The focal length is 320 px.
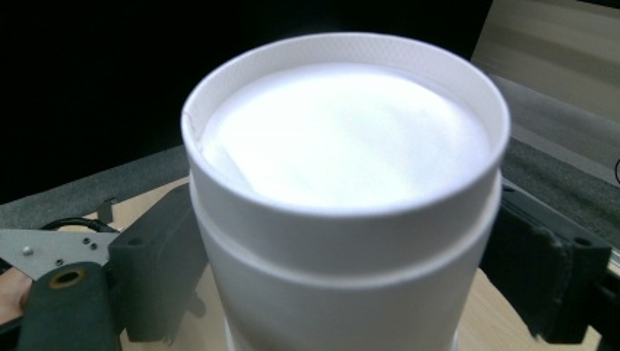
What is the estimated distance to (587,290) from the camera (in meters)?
0.064

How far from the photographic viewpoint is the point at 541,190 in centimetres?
134.0

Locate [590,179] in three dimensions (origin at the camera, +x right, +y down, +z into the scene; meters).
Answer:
(1.217, 0.018, 1.368)

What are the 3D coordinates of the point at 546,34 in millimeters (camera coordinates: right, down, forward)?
(966, -575, 1288)

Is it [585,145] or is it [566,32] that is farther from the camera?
[585,145]

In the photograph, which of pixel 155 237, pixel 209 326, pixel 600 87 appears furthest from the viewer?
pixel 600 87

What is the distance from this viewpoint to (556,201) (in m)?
1.296

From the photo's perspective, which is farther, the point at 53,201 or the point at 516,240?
the point at 53,201

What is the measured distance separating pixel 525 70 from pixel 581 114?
12.37 inches

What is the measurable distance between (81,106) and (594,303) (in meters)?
1.053

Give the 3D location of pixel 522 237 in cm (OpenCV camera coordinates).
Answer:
(4.8, 1.4, 7.1)

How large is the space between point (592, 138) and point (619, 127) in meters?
0.098

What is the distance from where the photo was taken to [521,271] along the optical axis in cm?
7.3

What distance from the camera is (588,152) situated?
55.80 inches

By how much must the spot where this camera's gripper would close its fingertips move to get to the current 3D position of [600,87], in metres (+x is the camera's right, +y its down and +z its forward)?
(1.108, -0.345, 1.101)

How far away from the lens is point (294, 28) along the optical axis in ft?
3.039

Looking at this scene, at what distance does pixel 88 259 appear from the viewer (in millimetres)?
237

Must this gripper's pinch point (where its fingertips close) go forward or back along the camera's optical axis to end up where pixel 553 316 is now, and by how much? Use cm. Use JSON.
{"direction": "back", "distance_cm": 4.6}

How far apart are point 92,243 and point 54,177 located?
93.9 cm

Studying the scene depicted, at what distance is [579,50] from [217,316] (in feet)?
5.157

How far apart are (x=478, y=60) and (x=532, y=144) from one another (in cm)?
49.8

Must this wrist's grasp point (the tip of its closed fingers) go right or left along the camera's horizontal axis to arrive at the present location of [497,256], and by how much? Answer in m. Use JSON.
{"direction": "right", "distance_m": 0.039}

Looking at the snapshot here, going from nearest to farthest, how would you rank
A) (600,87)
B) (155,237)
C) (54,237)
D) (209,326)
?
(155,237), (54,237), (209,326), (600,87)

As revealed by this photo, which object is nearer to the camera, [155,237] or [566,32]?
[155,237]

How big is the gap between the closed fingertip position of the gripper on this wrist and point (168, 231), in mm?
60

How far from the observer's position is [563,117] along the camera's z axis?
58.10 inches

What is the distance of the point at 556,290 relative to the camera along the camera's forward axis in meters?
0.065
